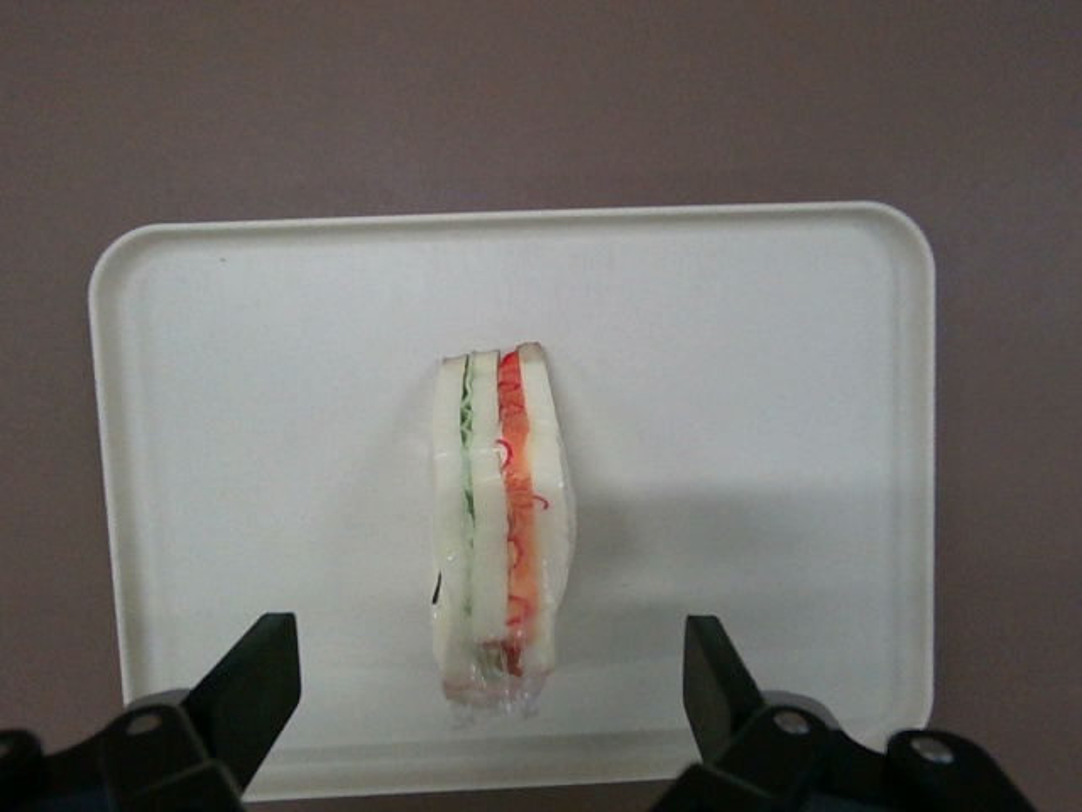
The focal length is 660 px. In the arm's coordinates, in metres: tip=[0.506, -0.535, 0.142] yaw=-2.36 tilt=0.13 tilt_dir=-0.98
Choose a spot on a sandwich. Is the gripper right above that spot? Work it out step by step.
Sandwich: pixel (499, 518)
Spot straight below the gripper: (504, 562)
Gap right in the picture: about -0.002 m
Gap up in the picture: about 0.013 m
Picture right, in the arm's axes = (cos(yaw), sin(yaw)) = (cos(-2.36), sin(-2.36)) = (-0.710, -0.704)
Picture up, in the arm's axes = (-sin(yaw), cos(yaw)) = (0.704, -0.710)
Move = gap right * picture right + gap up * picture up = -0.002 * (-0.710, -0.704) + 0.013 * (0.704, -0.710) = (0.011, -0.008) m
Target = tip + move = (0.506, -0.535) + (0.011, -0.008) = (0.517, -0.543) m
Length of the move = sqrt(0.011^2 + (-0.008)^2) = 0.014 m
Lined up (within 0.02 m)? 0.014 < 0.02, so yes
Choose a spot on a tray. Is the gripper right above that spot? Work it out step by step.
Tray: pixel (759, 373)
Spot straight below the gripper: (504, 562)
Gap right in the picture: about 0.116 m
Gap up in the picture: about 0.063 m
Picture right, in the arm's axes = (cos(yaw), sin(yaw)) = (cos(-2.36), sin(-2.36)) = (-0.710, -0.704)
Picture up, in the arm's axes = (-sin(yaw), cos(yaw)) = (0.704, -0.710)
Move = gap right * picture right + gap up * picture up = 0.116 * (-0.710, -0.704) + 0.063 * (0.704, -0.710) = (-0.038, -0.126) m
Target = tip + move = (0.506, -0.535) + (-0.038, -0.126) = (0.468, -0.661) m
Length of the move = sqrt((-0.038)^2 + (-0.126)^2) = 0.132 m
Lined up (within 0.02 m)? 0.132 >= 0.02, so no
